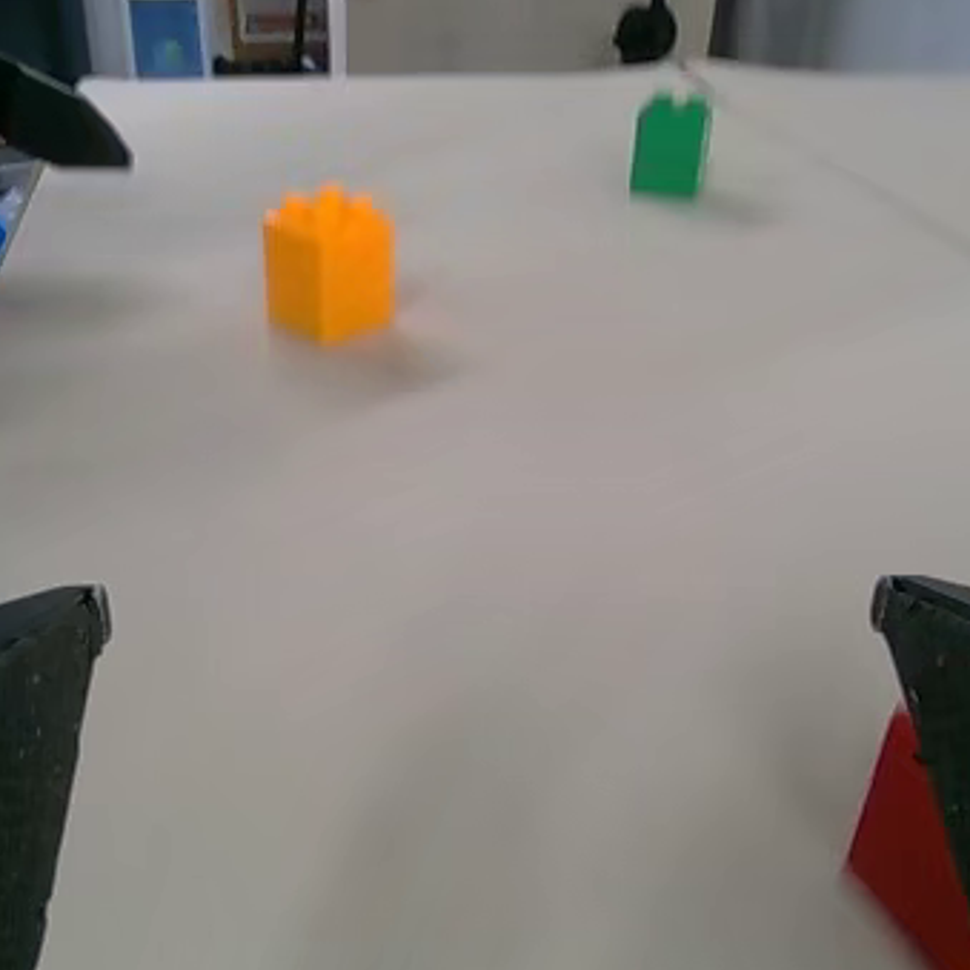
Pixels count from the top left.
(1) Would the green cube make it through a 0.01 meters-wide passage? Return a boolean.
Solution: False
(2) How long is the green cube physically? (in meters) Use a full sentence.
Solution: A ruler laid along the green cube would read about 0.046 meters.
